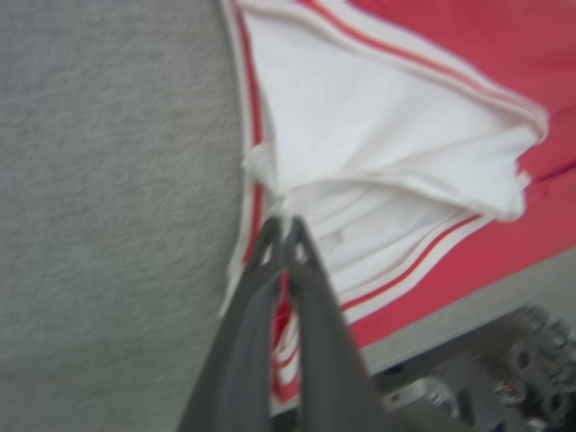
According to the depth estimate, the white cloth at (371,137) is 5 inches from the camera.
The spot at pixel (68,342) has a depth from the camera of 4 inches.
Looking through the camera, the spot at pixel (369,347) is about 6 inches away.
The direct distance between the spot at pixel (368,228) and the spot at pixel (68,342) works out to 5 inches.
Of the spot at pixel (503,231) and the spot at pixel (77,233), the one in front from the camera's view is the spot at pixel (77,233).
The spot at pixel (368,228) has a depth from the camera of 5 inches.
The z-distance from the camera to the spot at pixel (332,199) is 5 inches.
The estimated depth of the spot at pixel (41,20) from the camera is 4 inches.
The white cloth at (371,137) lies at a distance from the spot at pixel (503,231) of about 4 inches.
